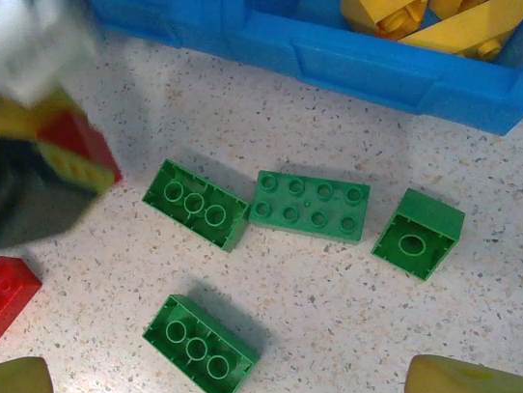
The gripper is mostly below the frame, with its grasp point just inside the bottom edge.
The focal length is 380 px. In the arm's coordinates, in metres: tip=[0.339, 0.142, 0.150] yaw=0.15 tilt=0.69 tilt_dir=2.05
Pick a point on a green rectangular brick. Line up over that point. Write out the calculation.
Green rectangular brick: pixel (188, 337)
Going straight down, the gripper lands at: (287, 335)
Gap right in the image: about -0.056 m
Gap up in the image: about -0.001 m
Image right, in the arm's axes = (cos(yaw), sin(yaw)) = (cos(0.15), sin(0.15)) = (0.989, 0.149)
Image up, in the arm's axes = (-sin(yaw), cos(yaw)) = (-0.149, 0.989)
Move = gap right * image right + gap up * image up = -0.056 * (0.989, 0.149) + (-0.001) * (-0.149, 0.989) = (-0.055, -0.009) m
Goal = tip + move = (0.339, 0.142) + (-0.055, -0.009) = (0.284, 0.133) m
Distance to move = sqrt((-0.055)^2 + (-0.009)^2) = 0.056 m
Lined up to begin with (within 0.02 m)? 0.056 >= 0.02, so no
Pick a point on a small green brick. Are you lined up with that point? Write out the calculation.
Small green brick: pixel (423, 231)
Going straight down, the gripper lands at: (287, 335)
Gap right in the image: about 0.074 m
Gap up in the image: about 0.054 m
Image right, in the arm's axes = (cos(yaw), sin(yaw)) = (cos(0.15), sin(0.15)) = (0.989, 0.149)
Image up, in the arm's axes = (-sin(yaw), cos(yaw)) = (-0.149, 0.989)
Move = gap right * image right + gap up * image up = 0.074 * (0.989, 0.149) + 0.054 * (-0.149, 0.989) = (0.065, 0.064) m
Goal = tip + move = (0.339, 0.142) + (0.065, 0.064) = (0.404, 0.206) m
Distance to move = sqrt(0.065^2 + 0.064^2) = 0.091 m
Lined up (within 0.02 m)? 0.091 >= 0.02, so no
